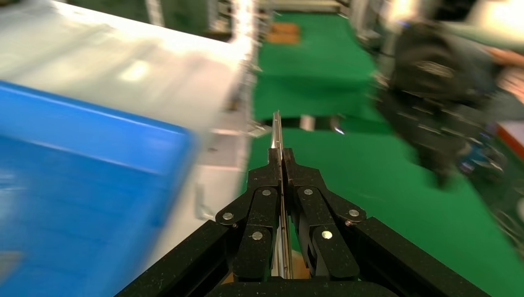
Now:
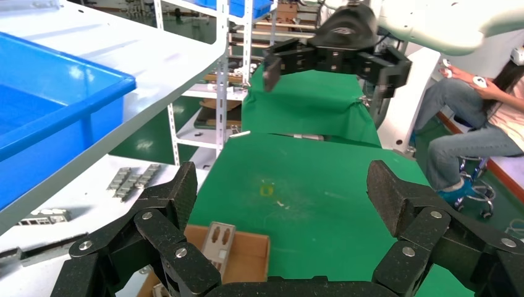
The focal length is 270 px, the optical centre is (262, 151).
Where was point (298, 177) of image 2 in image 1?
[334, 178]
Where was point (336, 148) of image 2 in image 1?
[364, 140]
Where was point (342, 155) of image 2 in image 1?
[372, 148]
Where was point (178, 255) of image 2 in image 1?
on the gripper
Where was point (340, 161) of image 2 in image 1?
[371, 156]
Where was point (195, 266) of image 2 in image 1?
on the gripper
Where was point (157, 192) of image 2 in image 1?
on the gripper
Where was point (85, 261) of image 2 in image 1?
on the gripper
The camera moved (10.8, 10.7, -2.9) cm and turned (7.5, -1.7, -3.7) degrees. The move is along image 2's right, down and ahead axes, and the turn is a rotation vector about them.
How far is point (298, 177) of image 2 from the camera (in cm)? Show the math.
In image 1: (334, 178)
Lens distortion: small
Without the rotation = (334, 178) rotated by (-7.5, 1.7, 3.7) degrees = (341, 220)
Shift in x = 341 - 298 = 43 px
Pixels from centre = 341 - 262 = 79 px
Depth = (focal length * move right - pixels from centre * move ahead) / shift = (270 * 10.8 - 79 * (-2.9)) / 43 = (2916 - (-229.1)) / 43 = 3145.1 / 43 = 73.1 cm
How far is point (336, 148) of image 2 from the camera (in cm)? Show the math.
In image 1: (364, 140)
Lens distortion: small
Without the rotation = (364, 140) rotated by (-7.5, 1.7, 3.7) degrees = (373, 182)
Shift in x = 373 - 336 = 37 px
Pixels from centre = 373 - 262 = 111 px
Depth = (focal length * move right - pixels from centre * move ahead) / shift = (270 * 10.8 - 111 * (-2.9)) / 37 = (2916 - (-321.9)) / 37 = 3237.9 / 37 = 87.5 cm
